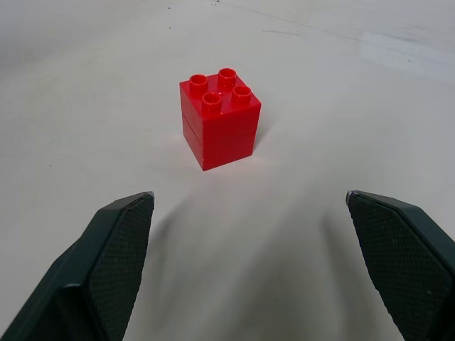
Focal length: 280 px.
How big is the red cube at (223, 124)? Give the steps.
Physical size ≈ 4.3 cm
Edge pixels: (207, 76), (235, 160)
Size in pixels = √((235 − 207)² + (160 − 76)²) = 89 px
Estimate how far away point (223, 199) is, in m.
0.13
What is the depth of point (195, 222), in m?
0.12
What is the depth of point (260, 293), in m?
0.11
